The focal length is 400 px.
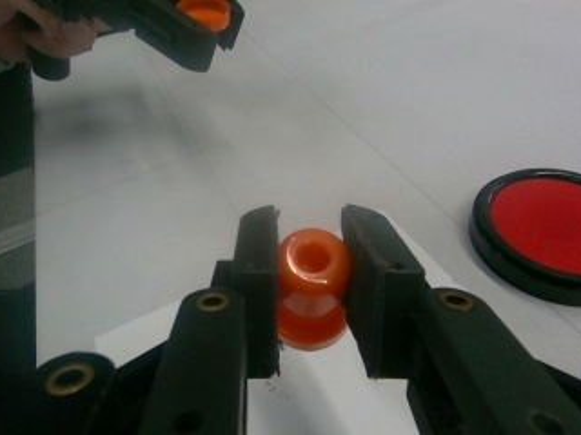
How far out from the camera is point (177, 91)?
312 mm

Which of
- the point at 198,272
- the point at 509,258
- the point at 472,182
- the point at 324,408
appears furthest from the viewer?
the point at 472,182

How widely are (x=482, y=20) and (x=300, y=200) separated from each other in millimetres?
251

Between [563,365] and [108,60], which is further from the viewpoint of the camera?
[108,60]

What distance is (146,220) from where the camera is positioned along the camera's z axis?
0.218 meters

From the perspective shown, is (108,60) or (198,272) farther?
(108,60)

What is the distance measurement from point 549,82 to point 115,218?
28.9 centimetres

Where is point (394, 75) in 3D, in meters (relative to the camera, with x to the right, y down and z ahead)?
(0.077, -0.105, 0.294)

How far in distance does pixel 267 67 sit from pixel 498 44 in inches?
7.05

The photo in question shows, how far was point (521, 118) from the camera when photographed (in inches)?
9.58

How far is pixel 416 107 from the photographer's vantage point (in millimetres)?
263

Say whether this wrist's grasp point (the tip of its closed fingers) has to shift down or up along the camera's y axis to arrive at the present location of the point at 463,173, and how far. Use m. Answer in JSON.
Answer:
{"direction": "up", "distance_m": 0.031}

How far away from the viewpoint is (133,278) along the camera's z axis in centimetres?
19.2

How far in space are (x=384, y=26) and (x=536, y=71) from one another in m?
0.131

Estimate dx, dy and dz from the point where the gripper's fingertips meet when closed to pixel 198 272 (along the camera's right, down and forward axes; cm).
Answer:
(-4.9, 2.1, 7.8)

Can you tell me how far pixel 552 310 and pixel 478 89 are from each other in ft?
0.545

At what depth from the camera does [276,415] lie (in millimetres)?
143

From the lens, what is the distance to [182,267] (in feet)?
0.636

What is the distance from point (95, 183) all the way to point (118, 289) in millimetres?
89

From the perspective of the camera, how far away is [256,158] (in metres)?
0.245

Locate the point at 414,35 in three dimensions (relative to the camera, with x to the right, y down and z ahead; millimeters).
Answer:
(103, -152, 332)

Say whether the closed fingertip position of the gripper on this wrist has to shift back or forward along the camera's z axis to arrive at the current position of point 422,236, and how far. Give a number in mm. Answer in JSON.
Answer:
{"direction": "forward", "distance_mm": 79}

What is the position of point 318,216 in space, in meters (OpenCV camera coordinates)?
(0.014, 0.000, 0.207)

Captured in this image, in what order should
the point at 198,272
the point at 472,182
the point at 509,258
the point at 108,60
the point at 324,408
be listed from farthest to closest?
the point at 108,60, the point at 472,182, the point at 198,272, the point at 509,258, the point at 324,408

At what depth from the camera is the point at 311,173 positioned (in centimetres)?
23.1

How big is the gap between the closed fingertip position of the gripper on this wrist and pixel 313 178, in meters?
0.118

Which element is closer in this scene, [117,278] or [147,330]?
[147,330]
